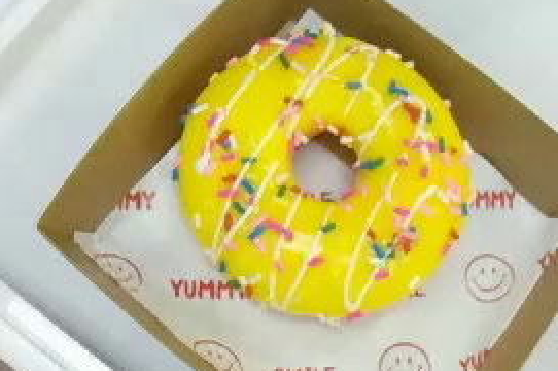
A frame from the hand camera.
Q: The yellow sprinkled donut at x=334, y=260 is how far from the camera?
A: 216 millimeters
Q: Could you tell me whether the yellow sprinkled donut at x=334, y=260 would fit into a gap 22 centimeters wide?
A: yep
